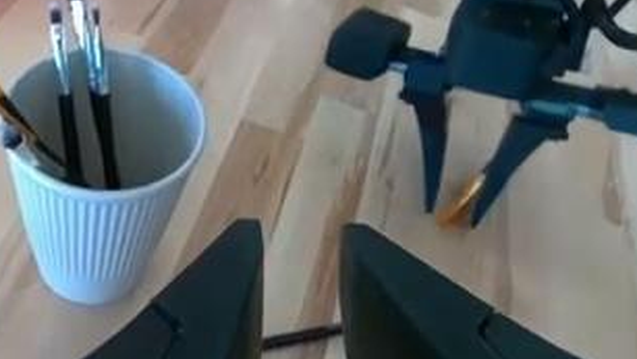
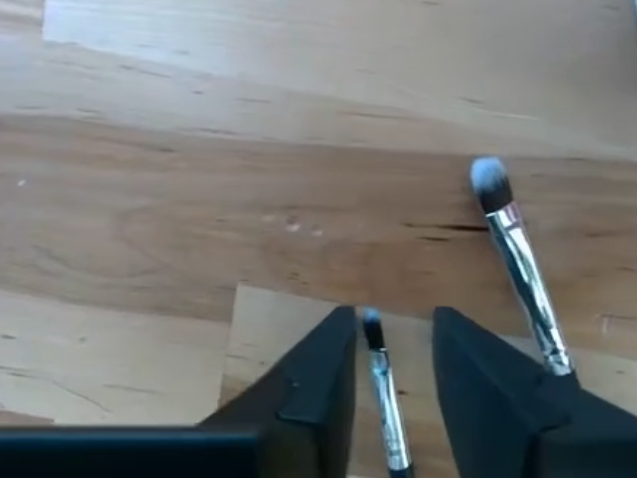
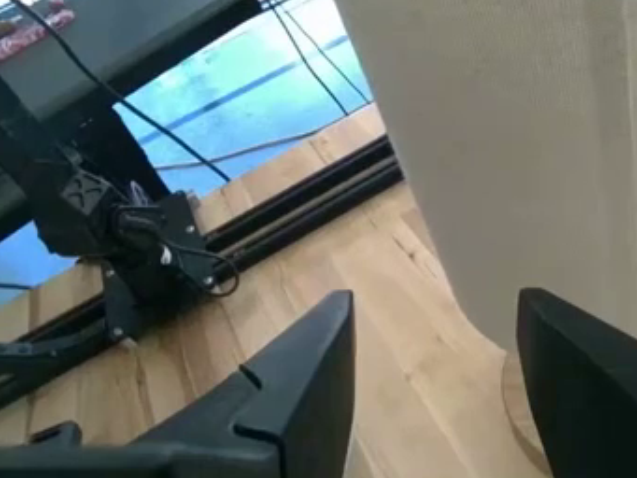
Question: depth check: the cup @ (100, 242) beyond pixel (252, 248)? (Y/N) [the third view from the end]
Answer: Y

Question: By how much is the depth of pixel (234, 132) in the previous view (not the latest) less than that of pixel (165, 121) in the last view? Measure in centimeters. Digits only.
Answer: 289.8

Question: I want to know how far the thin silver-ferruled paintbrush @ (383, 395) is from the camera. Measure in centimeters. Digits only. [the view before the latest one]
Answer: 11.1

